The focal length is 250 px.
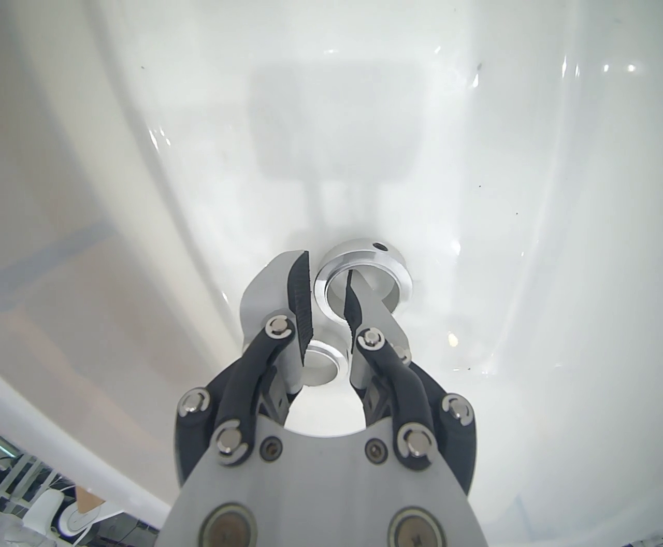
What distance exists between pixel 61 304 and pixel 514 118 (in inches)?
8.20

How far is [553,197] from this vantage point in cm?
10.4

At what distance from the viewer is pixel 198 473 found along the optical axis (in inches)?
2.11

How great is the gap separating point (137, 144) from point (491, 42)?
0.151 meters

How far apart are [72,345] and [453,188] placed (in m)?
0.185

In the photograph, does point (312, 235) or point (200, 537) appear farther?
point (312, 235)

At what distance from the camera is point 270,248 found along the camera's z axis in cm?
13.2

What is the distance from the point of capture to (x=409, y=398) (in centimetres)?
6.9

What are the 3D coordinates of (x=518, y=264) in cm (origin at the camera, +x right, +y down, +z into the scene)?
(9.9, -0.6, 12.3)

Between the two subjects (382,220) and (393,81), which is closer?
(393,81)

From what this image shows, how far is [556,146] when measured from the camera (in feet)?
0.307

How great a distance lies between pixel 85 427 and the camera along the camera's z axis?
84mm

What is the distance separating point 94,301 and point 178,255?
1.84 inches

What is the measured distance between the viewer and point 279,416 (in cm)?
8.3

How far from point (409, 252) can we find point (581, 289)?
99 millimetres

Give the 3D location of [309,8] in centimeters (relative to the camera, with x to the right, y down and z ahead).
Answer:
(-0.5, -9.4, 8.0)

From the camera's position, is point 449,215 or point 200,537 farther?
point 449,215

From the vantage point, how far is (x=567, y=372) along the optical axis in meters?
0.161

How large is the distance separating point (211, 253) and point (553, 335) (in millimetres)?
210

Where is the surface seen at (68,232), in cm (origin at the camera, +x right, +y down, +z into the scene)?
(-12.4, -2.1, 11.3)

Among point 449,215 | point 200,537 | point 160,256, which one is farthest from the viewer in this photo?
point 160,256

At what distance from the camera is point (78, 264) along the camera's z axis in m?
0.115

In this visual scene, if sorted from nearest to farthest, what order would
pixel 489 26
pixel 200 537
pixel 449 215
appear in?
pixel 200 537, pixel 489 26, pixel 449 215
